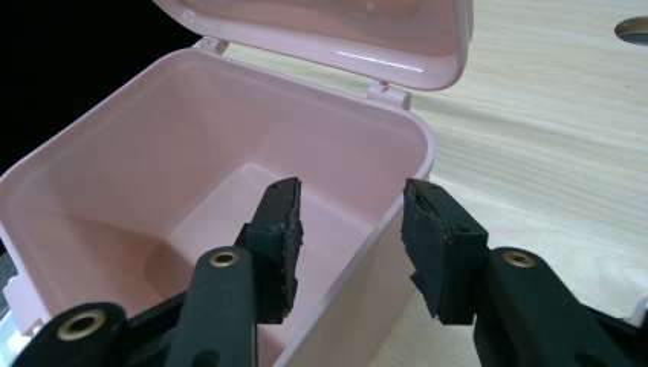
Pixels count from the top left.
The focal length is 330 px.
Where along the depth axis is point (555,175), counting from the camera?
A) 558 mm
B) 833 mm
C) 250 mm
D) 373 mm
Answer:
C
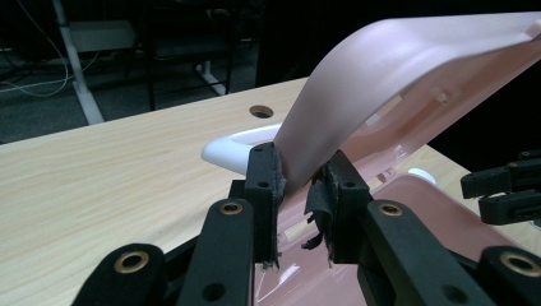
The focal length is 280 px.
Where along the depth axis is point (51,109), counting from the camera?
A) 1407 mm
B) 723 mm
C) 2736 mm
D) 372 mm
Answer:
A
